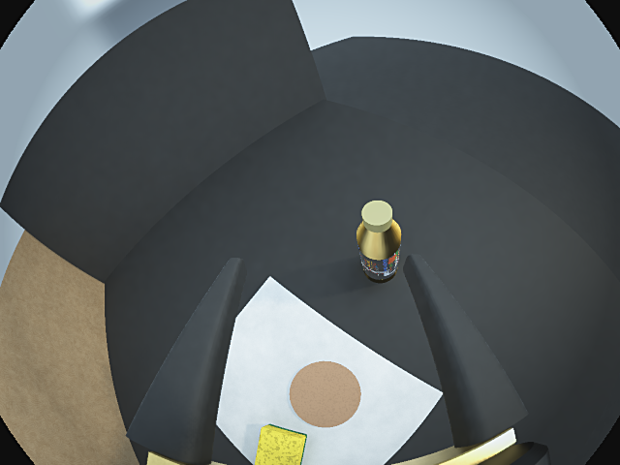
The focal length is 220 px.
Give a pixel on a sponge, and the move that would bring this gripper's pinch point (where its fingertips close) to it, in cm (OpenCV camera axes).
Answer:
[280,447], offset (-4.5, 25.2, 8.4)

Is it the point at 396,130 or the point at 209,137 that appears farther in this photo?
the point at 209,137

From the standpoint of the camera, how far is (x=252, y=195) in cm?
48.4

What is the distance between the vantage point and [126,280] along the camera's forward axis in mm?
483

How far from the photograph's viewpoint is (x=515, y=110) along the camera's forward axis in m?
1.195

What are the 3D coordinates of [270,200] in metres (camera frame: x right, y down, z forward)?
(-0.081, -0.067, 0.456)

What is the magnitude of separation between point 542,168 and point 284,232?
5.638 feet

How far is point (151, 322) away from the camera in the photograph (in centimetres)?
37.8

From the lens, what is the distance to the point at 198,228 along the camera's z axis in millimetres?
485

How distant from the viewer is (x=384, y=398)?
8.35 inches

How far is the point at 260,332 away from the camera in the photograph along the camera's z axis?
0.308 meters

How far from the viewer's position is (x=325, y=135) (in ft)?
1.742

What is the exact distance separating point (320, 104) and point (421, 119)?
1193 mm

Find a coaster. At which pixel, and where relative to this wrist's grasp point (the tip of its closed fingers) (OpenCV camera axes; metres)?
[325,394], offset (0.011, 0.191, 0.131)

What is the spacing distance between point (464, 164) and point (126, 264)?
3.016ft

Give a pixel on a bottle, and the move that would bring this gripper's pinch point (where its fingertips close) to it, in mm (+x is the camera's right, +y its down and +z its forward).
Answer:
(379, 241), offset (62, -6, 116)

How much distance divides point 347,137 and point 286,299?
39.6cm

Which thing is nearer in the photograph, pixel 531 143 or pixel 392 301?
pixel 392 301

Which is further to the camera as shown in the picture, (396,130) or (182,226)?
(182,226)

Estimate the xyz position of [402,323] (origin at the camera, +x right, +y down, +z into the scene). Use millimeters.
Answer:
(121, 118, 259)
